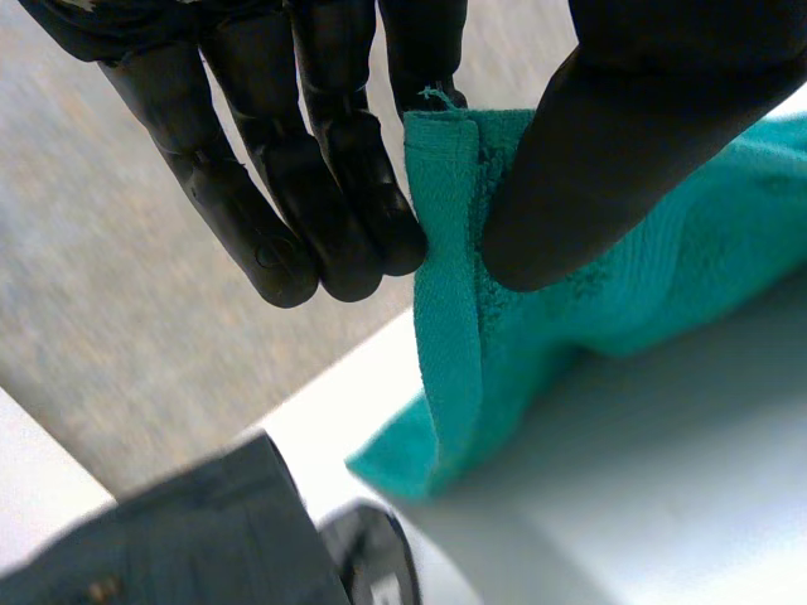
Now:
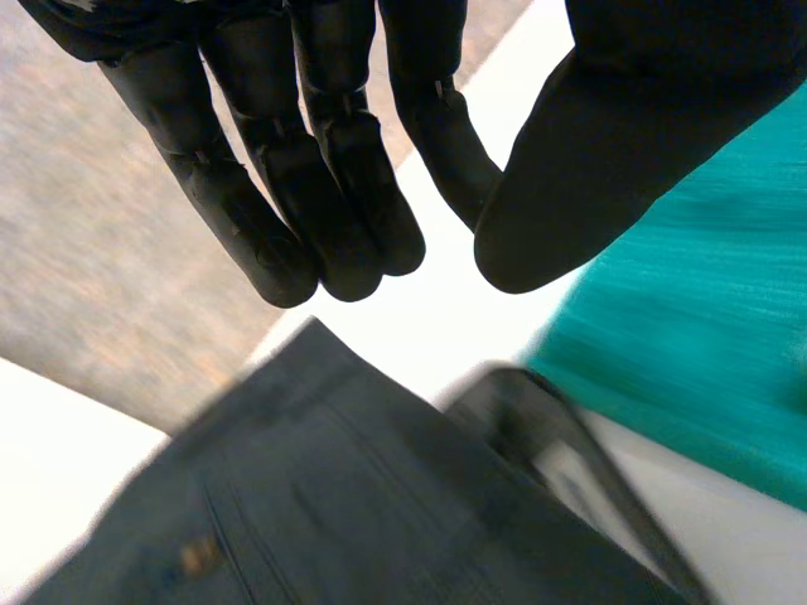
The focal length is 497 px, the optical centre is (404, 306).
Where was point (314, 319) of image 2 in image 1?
[262, 434]
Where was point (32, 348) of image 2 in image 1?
[39, 396]
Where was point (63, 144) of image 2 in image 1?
[130, 248]
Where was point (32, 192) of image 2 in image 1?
[92, 277]
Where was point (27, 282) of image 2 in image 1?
[59, 343]
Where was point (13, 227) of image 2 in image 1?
[67, 299]
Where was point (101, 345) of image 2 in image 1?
[95, 409]
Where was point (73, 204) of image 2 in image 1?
[119, 293]
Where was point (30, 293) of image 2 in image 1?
[58, 352]
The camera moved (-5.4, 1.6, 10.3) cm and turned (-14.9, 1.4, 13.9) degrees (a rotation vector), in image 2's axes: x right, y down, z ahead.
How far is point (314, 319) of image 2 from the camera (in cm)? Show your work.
Same point in image 1: (262, 434)
Lens distortion: small
Without the rotation = (262, 434) rotated by (14.9, -1.4, -13.9) degrees = (273, 334)
Disparity in x = 273 - 314 = -41 px
Pixels from centre = 273 - 404 = -131 px
Depth = (focal length * move right - pixels from centre * move ahead) / disparity = (497 * (-5.4) - (-131) * 10.3) / (-41) = (-2683.8 - (-1349.3)) / (-41) = -1334.5 / (-41) = 32.5 cm
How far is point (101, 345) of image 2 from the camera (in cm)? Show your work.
Same point in image 1: (95, 409)
Lens distortion: small
Without the rotation = (95, 409) rotated by (14.9, -1.4, -13.9) degrees = (108, 351)
Disparity in x = 108 - 101 = 7 px, too small to triangulate
Depth ≈ 53.1 cm
